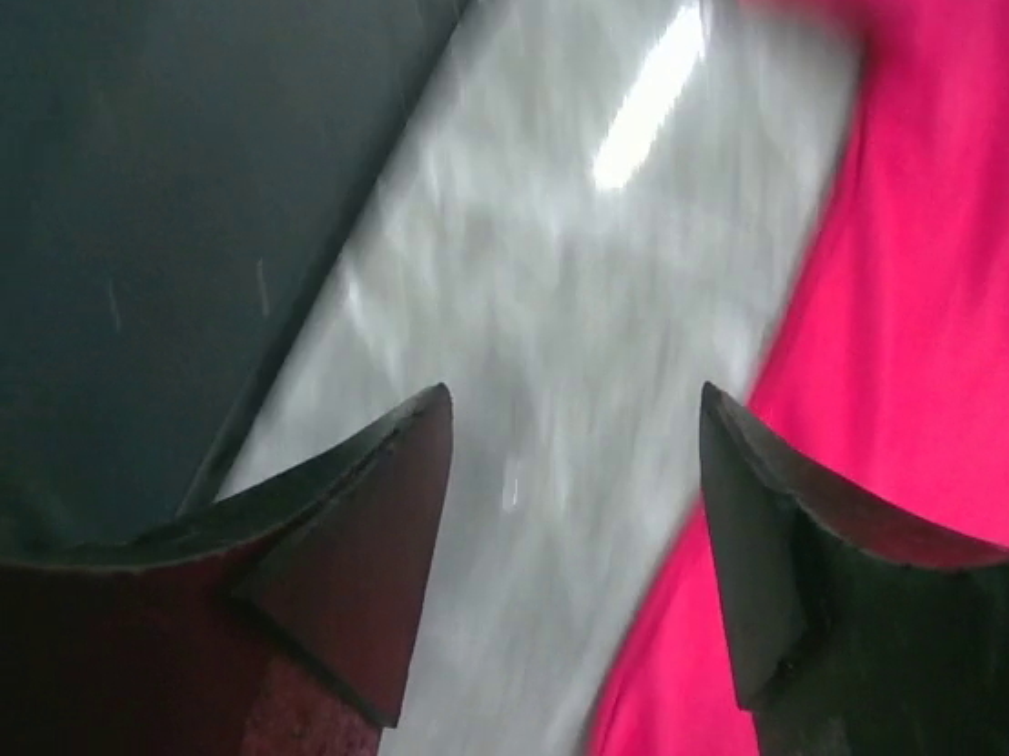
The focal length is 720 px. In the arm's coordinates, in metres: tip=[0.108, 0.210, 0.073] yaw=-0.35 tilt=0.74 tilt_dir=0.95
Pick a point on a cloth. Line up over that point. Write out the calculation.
Cloth: at (966, 363)
Where the gripper would land: (528, 339)
Error right in the image ≈ 0.151 m
Error up in the image ≈ -0.015 m
Image right, in the arm's axes = (cos(yaw), sin(yaw)) = (cos(-0.35), sin(-0.35)) = (0.939, -0.343)
Image up, in the arm's axes = (-sin(yaw), cos(yaw)) = (0.343, 0.939)
Move = error right × image right + error up × image up = 0.151 × (0.939, -0.343) + (-0.015) × (0.343, 0.939) = (0.137, -0.066) m
Goal = tip + move = (0.108, 0.210) + (0.137, -0.066) = (0.245, 0.144) m
Length of the move = √(0.137² + (-0.066)²) = 0.152 m
Lined up to begin with (within 0.02 m)? 0.152 ≥ 0.02, so no
